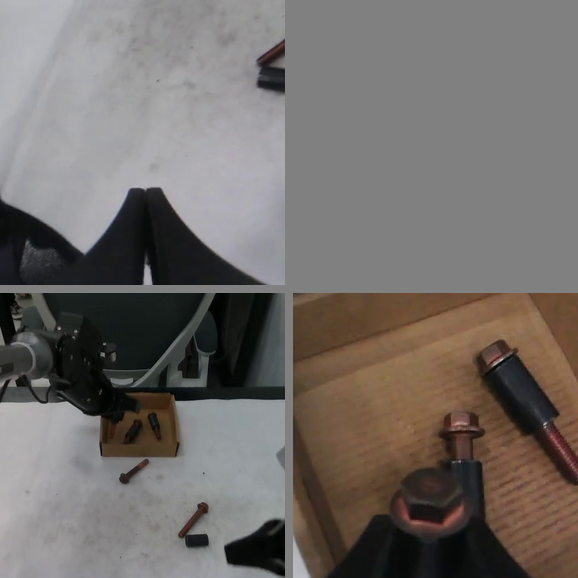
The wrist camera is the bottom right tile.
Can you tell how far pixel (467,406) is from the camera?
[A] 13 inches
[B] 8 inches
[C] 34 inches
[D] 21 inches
[B] 8 inches
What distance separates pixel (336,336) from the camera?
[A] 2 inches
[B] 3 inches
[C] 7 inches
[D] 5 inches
[C] 7 inches
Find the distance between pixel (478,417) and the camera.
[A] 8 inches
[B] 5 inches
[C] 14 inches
[A] 8 inches
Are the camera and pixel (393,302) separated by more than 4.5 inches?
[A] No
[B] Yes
[B] Yes
